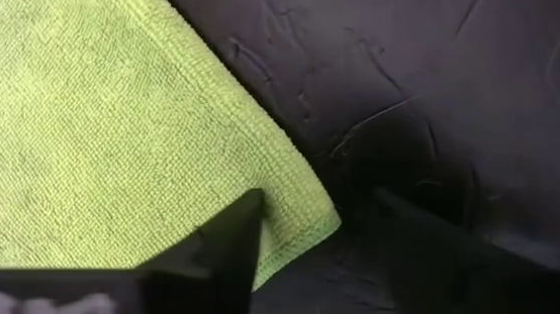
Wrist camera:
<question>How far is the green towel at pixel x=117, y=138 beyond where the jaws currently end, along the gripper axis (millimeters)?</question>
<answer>12 millimeters.</answer>
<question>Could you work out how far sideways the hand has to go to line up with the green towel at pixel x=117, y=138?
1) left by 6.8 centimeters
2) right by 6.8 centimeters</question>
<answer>1</answer>
